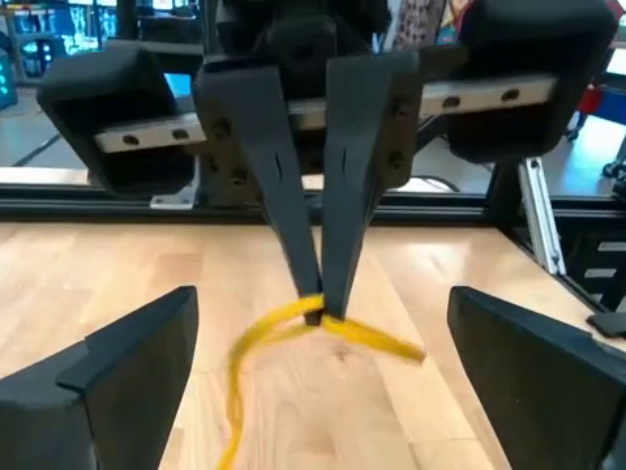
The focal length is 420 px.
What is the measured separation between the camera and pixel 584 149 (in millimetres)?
3727

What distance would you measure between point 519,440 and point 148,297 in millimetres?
342

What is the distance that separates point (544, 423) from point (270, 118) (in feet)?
0.34

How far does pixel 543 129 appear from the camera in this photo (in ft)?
0.54

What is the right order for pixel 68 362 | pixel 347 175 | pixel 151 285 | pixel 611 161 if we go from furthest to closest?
pixel 611 161 > pixel 151 285 > pixel 347 175 > pixel 68 362

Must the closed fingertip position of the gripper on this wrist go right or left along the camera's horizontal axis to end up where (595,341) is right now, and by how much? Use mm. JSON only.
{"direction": "right", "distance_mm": 48}

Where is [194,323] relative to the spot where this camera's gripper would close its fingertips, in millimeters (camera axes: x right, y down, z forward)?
(-32, 1, -9)

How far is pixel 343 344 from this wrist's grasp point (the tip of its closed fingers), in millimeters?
242

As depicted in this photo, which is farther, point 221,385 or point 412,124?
point 221,385

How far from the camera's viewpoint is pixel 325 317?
0.360 ft

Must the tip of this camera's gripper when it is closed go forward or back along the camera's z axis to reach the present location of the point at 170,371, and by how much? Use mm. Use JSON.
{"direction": "back", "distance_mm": 25}

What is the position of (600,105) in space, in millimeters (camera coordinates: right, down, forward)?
(2424, -1096, 3710)

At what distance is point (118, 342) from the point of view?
2.75 inches

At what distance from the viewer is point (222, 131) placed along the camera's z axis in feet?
0.46

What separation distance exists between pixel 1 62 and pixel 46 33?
0.50 m

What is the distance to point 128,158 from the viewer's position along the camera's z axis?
0.586 feet

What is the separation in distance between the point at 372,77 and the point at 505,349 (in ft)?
0.27

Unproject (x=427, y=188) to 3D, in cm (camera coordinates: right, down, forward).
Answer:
(17.3, -7.1, 66.0)

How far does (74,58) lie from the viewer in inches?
5.63

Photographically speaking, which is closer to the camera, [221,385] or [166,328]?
[166,328]

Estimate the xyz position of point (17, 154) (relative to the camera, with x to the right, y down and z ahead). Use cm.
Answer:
(-217.2, -59.1, 295.8)

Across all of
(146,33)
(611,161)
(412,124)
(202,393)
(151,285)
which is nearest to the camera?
(412,124)

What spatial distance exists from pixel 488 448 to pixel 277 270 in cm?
23.7

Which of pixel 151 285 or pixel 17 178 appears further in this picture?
pixel 17 178

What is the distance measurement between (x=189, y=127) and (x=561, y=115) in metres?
0.13

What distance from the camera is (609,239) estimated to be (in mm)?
595

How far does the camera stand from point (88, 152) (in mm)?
155
